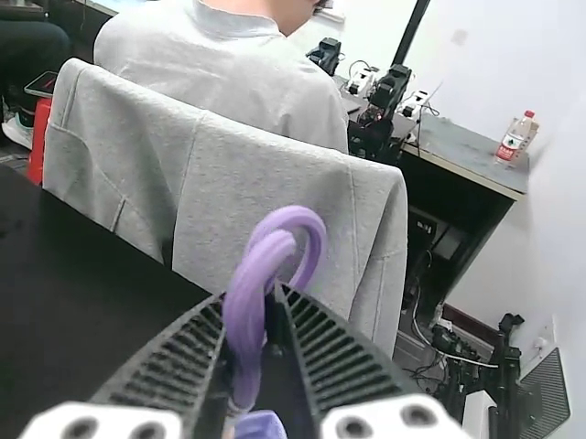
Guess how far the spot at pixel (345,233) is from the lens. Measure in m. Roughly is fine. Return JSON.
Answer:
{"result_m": 0.6}
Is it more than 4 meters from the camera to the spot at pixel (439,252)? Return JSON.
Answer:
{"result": false}
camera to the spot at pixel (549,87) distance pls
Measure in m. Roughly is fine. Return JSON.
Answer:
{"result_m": 1.7}
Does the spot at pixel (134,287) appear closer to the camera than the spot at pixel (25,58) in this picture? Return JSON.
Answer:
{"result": true}
